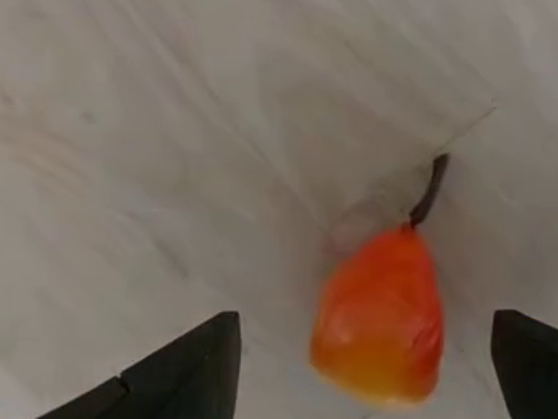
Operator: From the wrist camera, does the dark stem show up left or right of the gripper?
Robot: Right
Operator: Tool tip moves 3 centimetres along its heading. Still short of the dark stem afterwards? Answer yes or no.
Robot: No
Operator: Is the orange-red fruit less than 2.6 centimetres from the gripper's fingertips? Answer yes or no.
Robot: Yes
